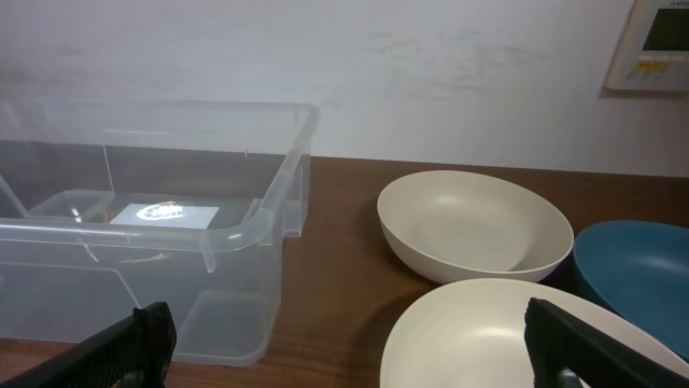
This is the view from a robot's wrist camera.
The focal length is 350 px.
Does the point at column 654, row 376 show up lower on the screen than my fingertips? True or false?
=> True.
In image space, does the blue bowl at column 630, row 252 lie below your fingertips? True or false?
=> False.
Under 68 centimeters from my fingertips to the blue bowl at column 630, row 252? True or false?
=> True.
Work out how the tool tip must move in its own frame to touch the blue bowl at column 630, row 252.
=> Right 30.4 centimeters; down 13.8 centimeters; forward 23.6 centimeters.
